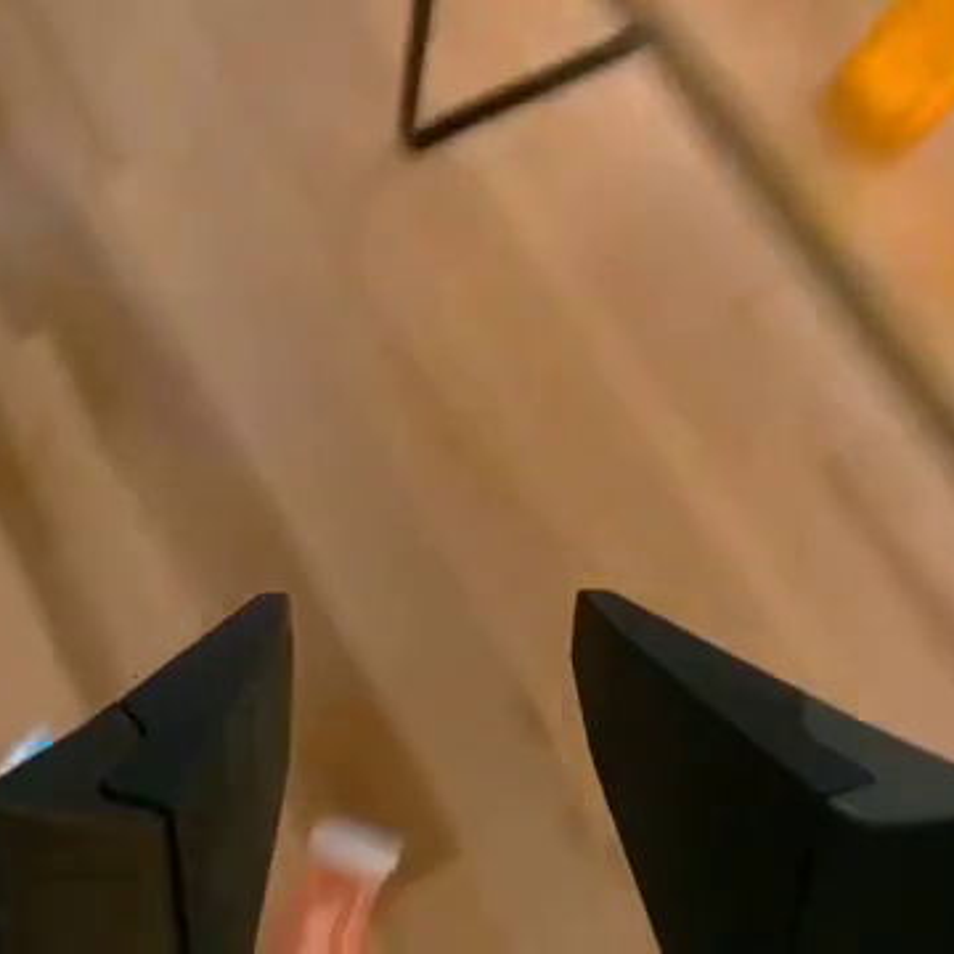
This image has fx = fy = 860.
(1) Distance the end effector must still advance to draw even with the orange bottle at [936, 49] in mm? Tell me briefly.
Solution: 263 mm forward.
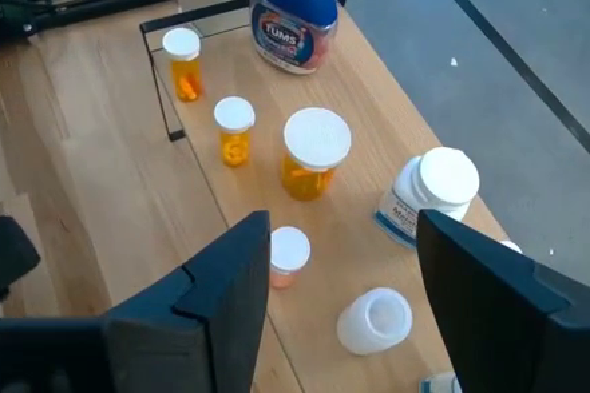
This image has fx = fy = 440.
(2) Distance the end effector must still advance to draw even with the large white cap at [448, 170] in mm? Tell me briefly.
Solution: 156 mm forward.
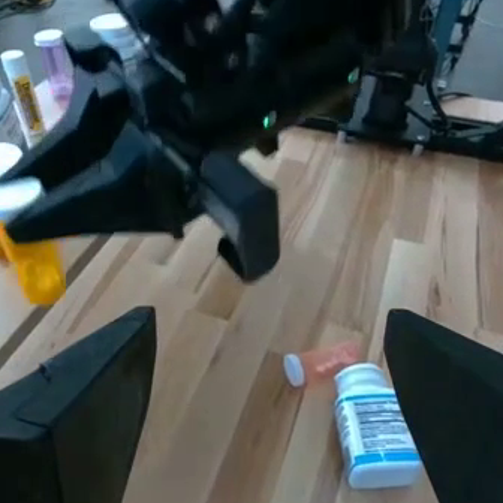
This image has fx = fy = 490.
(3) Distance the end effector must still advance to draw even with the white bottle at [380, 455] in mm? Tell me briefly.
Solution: 166 mm forward.
